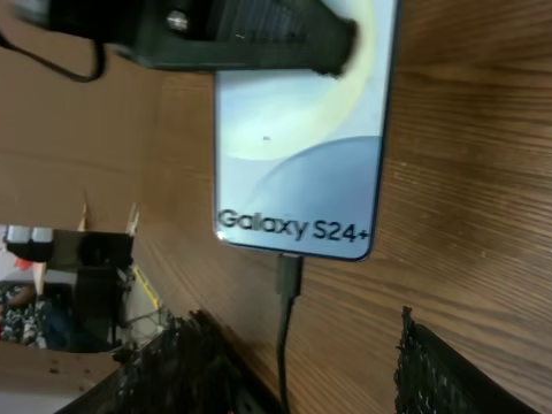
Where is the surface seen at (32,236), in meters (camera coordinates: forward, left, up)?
(1.257, 0.777, -0.094)

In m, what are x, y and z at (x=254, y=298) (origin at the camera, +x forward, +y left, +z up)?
(0.475, 0.026, -0.115)

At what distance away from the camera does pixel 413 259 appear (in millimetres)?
293

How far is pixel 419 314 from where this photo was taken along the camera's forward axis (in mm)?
285

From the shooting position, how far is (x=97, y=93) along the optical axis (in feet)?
2.680

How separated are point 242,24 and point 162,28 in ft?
0.097

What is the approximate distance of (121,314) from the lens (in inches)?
142.44

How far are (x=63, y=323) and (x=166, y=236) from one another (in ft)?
9.866

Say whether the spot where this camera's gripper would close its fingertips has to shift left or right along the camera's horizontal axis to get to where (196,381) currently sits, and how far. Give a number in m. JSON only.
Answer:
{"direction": "left", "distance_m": 0.027}

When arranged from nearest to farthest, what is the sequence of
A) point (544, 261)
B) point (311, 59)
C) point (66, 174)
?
point (311, 59)
point (544, 261)
point (66, 174)

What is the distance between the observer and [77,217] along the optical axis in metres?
0.849

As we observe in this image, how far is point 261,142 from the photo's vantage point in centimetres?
16.6

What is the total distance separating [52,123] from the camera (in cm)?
78.8

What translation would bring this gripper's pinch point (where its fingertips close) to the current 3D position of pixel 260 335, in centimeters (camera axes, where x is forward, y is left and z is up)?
(36.2, 2.5, -12.2)

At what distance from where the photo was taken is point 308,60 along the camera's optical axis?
143mm

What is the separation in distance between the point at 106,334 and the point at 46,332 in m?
0.558

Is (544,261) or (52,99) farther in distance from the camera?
(52,99)

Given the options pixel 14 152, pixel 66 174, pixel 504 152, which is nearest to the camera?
pixel 504 152

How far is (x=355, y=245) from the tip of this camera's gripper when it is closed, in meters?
0.075

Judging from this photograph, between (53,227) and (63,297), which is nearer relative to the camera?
(53,227)

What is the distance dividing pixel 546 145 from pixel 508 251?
0.236ft

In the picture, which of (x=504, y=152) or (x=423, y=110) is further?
(x=423, y=110)

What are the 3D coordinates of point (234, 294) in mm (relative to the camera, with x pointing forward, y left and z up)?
(515, 56, -120)

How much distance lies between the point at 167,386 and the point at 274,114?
4.65 inches

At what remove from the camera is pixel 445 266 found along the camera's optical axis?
10.65 inches

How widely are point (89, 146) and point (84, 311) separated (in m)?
3.136

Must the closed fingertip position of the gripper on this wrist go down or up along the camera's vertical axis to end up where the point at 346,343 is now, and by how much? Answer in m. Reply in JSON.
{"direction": "down", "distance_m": 0.092}
